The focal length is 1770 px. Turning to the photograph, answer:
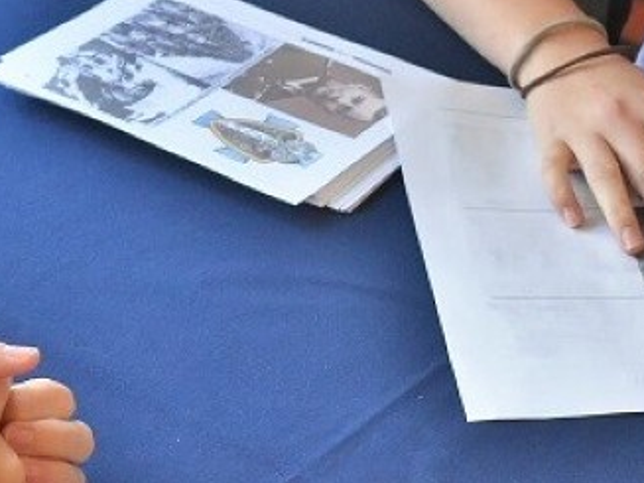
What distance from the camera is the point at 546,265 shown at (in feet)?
3.55

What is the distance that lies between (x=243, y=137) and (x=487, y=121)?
0.56ft

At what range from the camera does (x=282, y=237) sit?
3.58 ft

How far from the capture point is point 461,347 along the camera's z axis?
101 centimetres

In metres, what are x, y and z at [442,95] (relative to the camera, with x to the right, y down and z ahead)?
(0.08, -0.10, 1.22)

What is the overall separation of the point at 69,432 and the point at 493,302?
285mm

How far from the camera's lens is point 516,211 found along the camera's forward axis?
1.13 metres

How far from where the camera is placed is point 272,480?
929 millimetres

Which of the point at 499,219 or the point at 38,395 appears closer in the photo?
the point at 38,395

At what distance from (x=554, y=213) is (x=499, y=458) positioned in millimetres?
229

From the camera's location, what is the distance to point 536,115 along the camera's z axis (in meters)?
1.19

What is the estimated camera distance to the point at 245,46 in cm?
125

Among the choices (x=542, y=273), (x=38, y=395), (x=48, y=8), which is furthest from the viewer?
(x=48, y=8)

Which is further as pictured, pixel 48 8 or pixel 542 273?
pixel 48 8

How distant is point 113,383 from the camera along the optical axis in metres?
0.97

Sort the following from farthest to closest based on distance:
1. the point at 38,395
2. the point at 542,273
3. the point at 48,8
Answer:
the point at 48,8, the point at 542,273, the point at 38,395

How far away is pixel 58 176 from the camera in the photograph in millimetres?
1123

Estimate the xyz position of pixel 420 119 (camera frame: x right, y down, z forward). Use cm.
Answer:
(7, -8, 119)

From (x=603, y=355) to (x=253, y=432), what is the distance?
209 millimetres

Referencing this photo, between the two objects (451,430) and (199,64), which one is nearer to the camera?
(451,430)

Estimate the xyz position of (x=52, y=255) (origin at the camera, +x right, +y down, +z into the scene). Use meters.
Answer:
(-0.16, 0.01, 1.06)

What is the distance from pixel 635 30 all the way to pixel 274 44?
158 centimetres

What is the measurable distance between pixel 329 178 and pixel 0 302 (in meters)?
0.23
